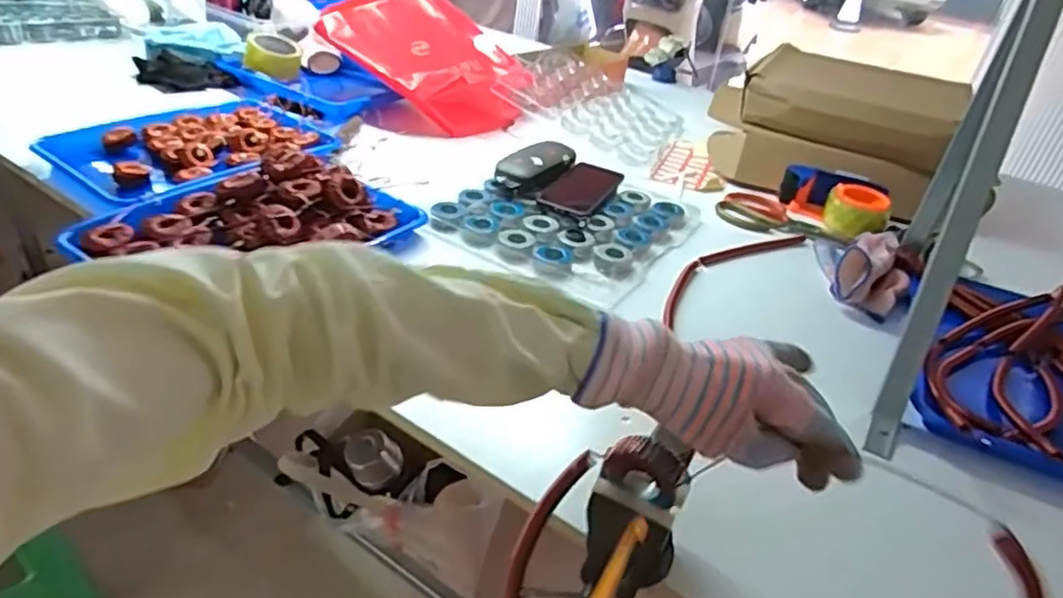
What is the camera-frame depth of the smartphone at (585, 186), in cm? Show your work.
Opposite edges: (536, 200), (623, 175)
Real size across the view ≈ 12.9 cm
Size in the image = √((623 - 536)² + (200 - 175)²) = 91 px
Focal length ≈ 660 px
Depth = focal length · real size / size in the image = 660 · 12.9 / 91 = 93.6 cm
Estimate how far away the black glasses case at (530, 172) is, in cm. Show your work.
Opposite edges: (500, 186), (573, 149)
Real size across the view ≈ 11.9 cm
Size in the image = √((573 - 500)² + (186 - 149)²) = 82 px
Depth = focal length · real size / size in the image = 660 · 11.9 / 82 = 95.8 cm
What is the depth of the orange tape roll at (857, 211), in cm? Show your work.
Opposite edges: (823, 211), (891, 211)
Real size across the view ≈ 10.0 cm
Size in the image = 891 - 823 = 68 px
Depth = focal length · real size / size in the image = 660 · 10.0 / 68 = 97.1 cm
